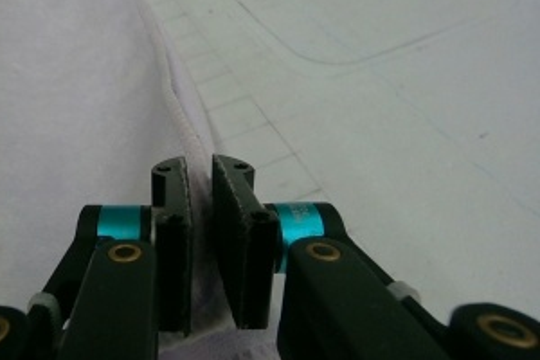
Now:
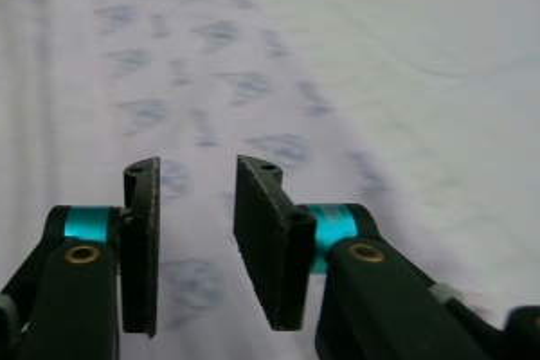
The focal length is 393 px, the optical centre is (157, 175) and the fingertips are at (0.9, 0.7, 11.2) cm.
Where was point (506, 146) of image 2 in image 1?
[380, 144]
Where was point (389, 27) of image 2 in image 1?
[279, 10]
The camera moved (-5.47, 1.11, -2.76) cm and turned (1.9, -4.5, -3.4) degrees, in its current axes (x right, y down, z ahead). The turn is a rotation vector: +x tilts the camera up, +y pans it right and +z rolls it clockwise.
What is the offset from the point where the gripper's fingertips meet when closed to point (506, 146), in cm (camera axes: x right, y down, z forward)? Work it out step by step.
In image 1: (380, 144)
Lens distortion: small
With the camera's turn undone = (380, 144) rotated by (-1.9, 4.5, 3.4) degrees = (424, 171)
Parallax in x = 424 - 506 = -82 px
Pixels from centre = 424 - 157 = 267 px
Depth = (focal length × move right - pixels from centre × move ahead) / parallax = (393 × (-5.47) - 267 × (-2.76)) / (-82) = (-2149.71 - (-736.92)) / (-82) = -1412.79 / (-82) = 17.2 cm
Right of the camera ≈ 15.5 cm
Down from the camera ≈ -1.3 cm
Offset = (right, down, depth) - fingertips = (15.5, -1.3, 17.2) - (0.9, 0.7, 11.2) = (14.6, -2.0, 6.0) cm
If I closed now, would that point be between the fingertips? no
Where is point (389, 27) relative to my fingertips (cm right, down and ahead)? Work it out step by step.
In image 1: (279, 10)
Lens distortion: small
With the camera's turn undone = (279, 10) rotated by (-1.9, 4.5, 3.4) degrees = (321, 29)
Parallax in x = 321 - 389 = -68 px
Pixels from centre = 321 - 157 = 164 px
Depth = (focal length × move right - pixels from centre × move ahead) / parallax = (393 × (-5.47) - 164 × (-2.76)) / (-68) = (-2149.71 - (-452.64)) / (-68) = -1697.07 / (-68) = 25.0 cm
Right of the camera ≈ 14.9 cm
Down from the camera ≈ -9.5 cm
Offset = (right, down, depth) - fingertips = (14.9, -9.5, 25.0) - (0.9, 0.7, 11.2) = (14.0, -10.2, 13.8) cm
If I closed now, would that point be between the fingertips? no
